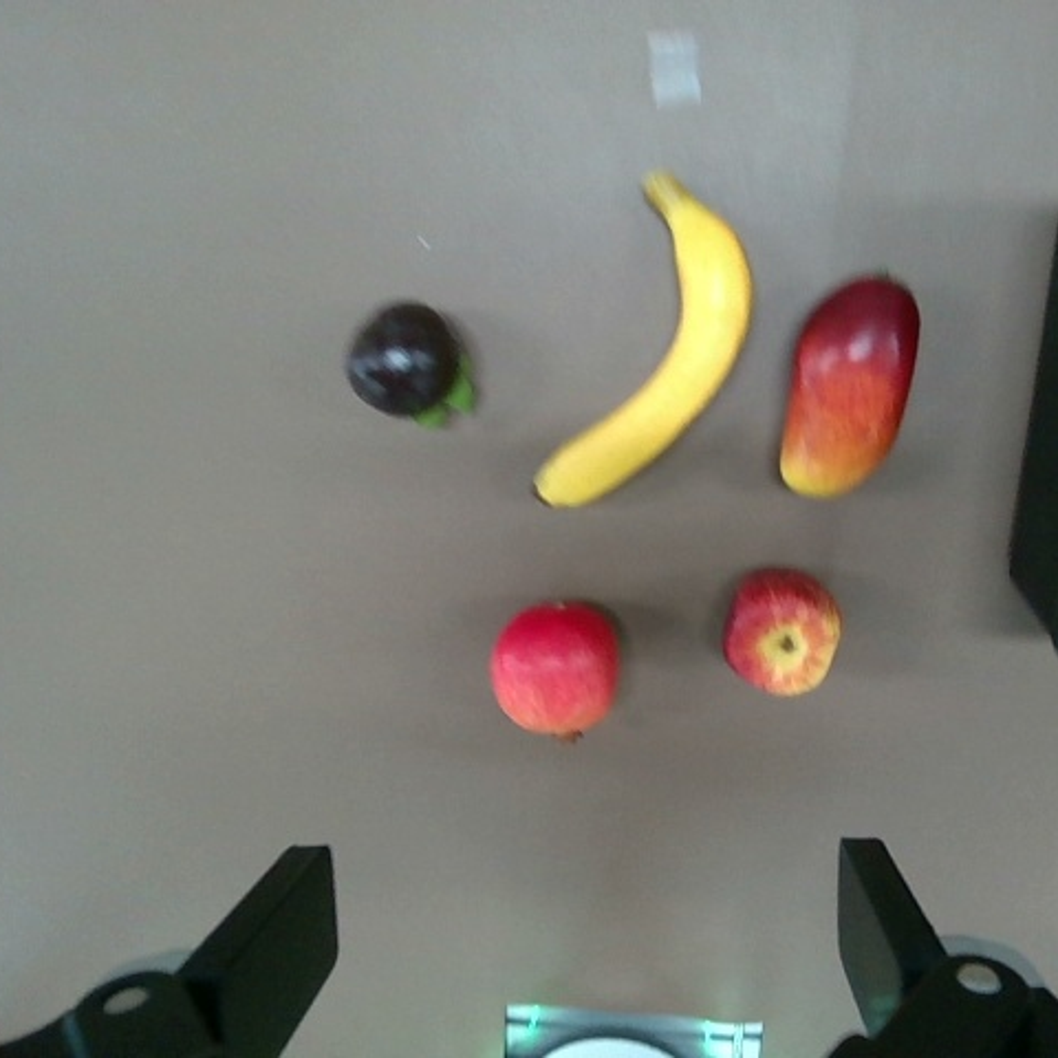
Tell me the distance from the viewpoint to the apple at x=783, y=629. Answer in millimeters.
Depth: 477mm.
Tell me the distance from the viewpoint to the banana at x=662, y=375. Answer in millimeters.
Depth: 459mm.
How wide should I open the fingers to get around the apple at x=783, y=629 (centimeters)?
Somewhere near 6.4cm.
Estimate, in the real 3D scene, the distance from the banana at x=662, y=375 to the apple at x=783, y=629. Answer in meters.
I get 0.155m.
